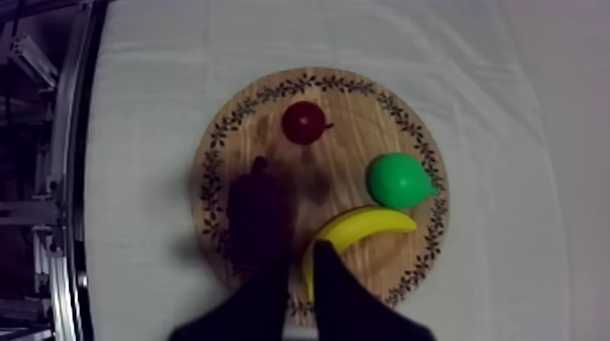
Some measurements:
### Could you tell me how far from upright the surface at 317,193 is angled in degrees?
About 89°

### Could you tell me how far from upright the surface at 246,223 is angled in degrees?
About 85°

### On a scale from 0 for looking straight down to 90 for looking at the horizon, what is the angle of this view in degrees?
About 16°

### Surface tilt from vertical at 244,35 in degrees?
About 90°

